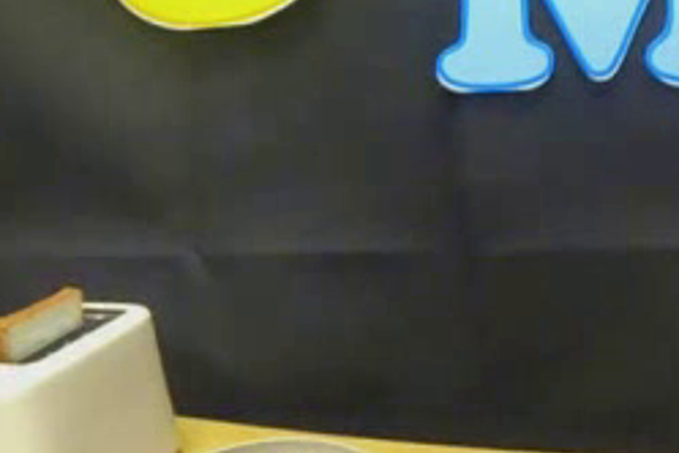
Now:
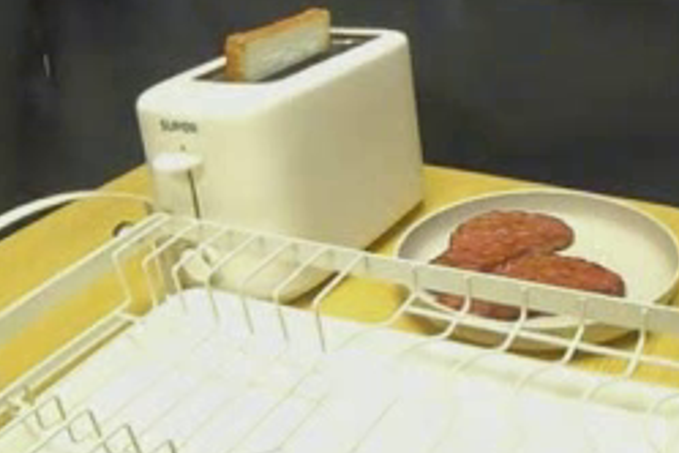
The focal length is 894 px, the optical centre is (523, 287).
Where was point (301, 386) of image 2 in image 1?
out of view
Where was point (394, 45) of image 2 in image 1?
[138, 319]
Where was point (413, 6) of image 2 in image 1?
[163, 272]
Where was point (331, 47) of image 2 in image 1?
[85, 323]
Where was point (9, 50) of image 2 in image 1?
out of view
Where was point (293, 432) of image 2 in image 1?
out of view
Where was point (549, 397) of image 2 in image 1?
out of view
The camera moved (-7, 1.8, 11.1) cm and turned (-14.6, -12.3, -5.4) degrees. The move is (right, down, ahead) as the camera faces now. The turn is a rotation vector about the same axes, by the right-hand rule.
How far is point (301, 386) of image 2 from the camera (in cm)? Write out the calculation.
Match in image 1: out of view, so can't triangulate
Depth ≈ 49.1 cm
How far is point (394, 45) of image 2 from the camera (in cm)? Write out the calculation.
Match in image 1: (138, 319)
Lens distortion: too large to triangulate
Depth ≈ 65.8 cm
